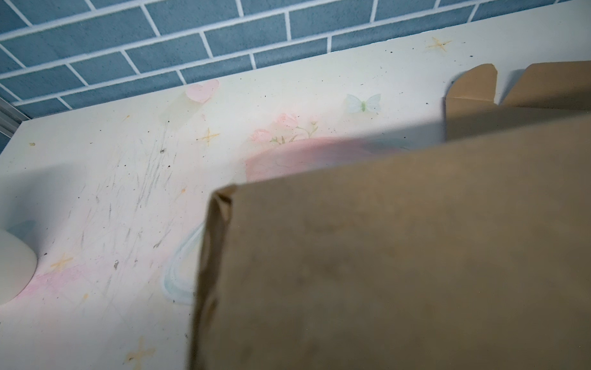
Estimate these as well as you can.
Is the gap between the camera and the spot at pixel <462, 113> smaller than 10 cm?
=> No.
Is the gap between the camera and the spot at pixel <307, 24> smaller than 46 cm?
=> Yes.
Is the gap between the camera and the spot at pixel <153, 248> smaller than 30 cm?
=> Yes.
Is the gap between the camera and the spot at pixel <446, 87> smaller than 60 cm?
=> Yes.
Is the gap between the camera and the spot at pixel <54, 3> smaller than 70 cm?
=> Yes.
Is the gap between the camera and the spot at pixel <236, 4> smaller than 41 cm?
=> Yes.
